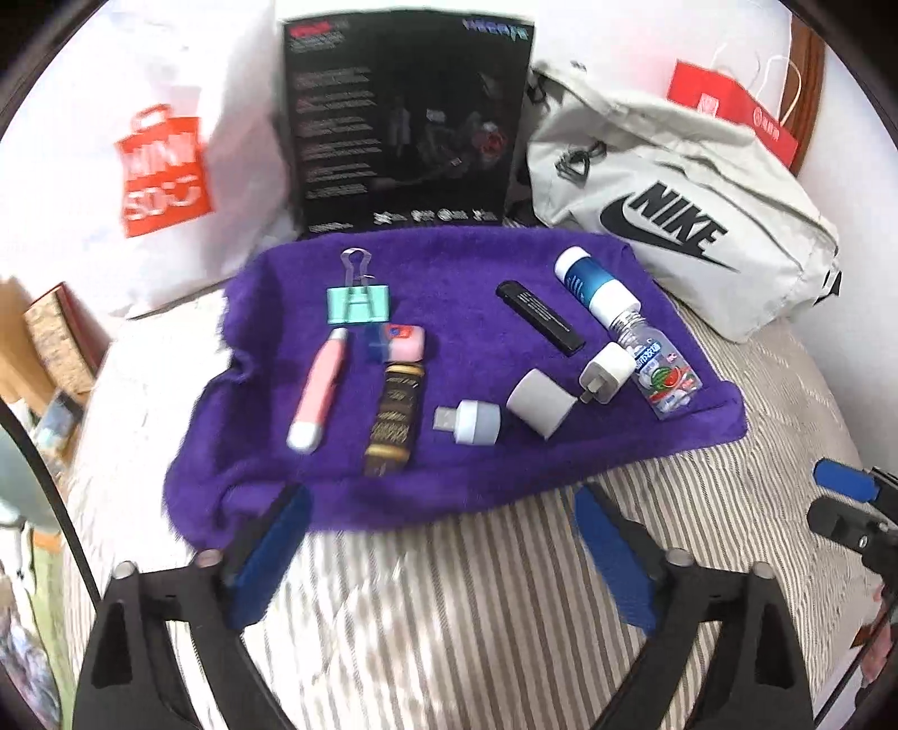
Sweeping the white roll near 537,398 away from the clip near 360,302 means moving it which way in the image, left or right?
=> right
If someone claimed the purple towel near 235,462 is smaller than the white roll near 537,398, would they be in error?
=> yes
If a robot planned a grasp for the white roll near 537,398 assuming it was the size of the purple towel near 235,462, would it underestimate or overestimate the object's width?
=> overestimate
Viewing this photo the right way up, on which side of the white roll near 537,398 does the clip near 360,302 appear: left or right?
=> left
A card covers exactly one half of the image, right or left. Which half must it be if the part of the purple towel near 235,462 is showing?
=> right
